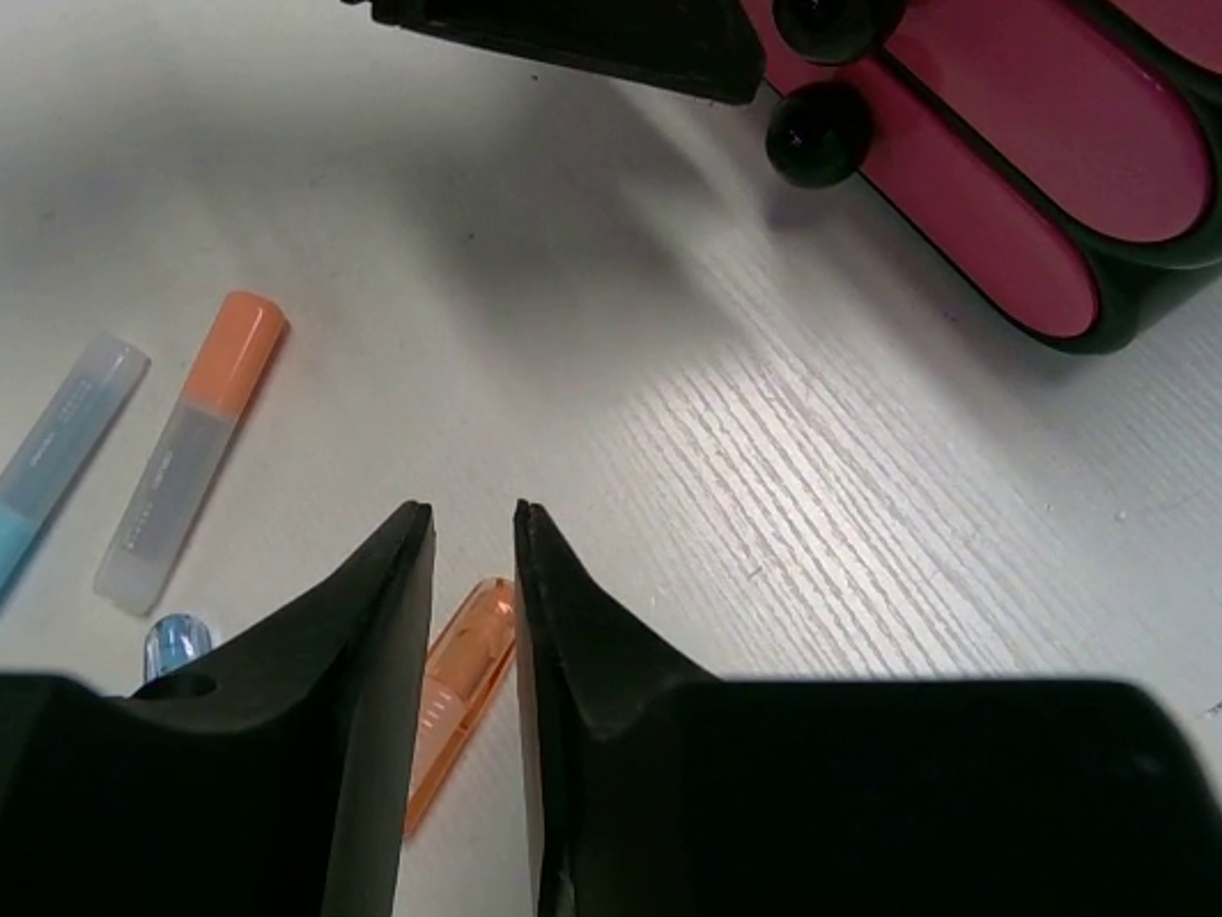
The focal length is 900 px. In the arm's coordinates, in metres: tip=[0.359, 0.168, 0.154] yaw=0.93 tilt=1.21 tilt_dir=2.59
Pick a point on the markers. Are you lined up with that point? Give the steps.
Markers: pixel (194, 447)
Spot straight below the gripper: (592, 612)
Offset right in the picture: about -0.138 m
Offset up in the picture: about 0.059 m
Picture right, in the arm's axes = (cos(yaw), sin(yaw)) = (cos(0.93), sin(0.93)) = (0.598, 0.802)
Picture up, in the arm's axes = (-sin(yaw), cos(yaw)) = (-0.802, 0.598)
Move = offset right * picture right + offset up * picture up = -0.138 * (0.598, 0.802) + 0.059 * (-0.802, 0.598) = (-0.130, -0.075) m
Goal = tip + move = (0.359, 0.168) + (-0.130, -0.075) = (0.229, 0.093) m
Length of the move = sqrt((-0.130)^2 + (-0.075)^2) = 0.150 m
Lined up (within 0.02 m)? 0.150 >= 0.02, so no
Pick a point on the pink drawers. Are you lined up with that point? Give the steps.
Pink drawers: pixel (1016, 136)
Spot straight below the gripper: (592, 612)
Offset right in the picture: about 0.113 m
Offset up in the picture: about 0.097 m
Picture right, in the arm's axes = (cos(yaw), sin(yaw)) = (cos(0.93), sin(0.93)) = (0.598, 0.802)
Picture up, in the arm's axes = (-sin(yaw), cos(yaw)) = (-0.802, 0.598)
Move = offset right * picture right + offset up * picture up = 0.113 * (0.598, 0.802) + 0.097 * (-0.802, 0.598) = (-0.010, 0.149) m
Goal = tip + move = (0.359, 0.168) + (-0.010, 0.149) = (0.349, 0.317) m
Length of the move = sqrt((-0.010)^2 + 0.149^2) = 0.149 m
Lined up (within 0.02 m)? 0.149 >= 0.02, so no
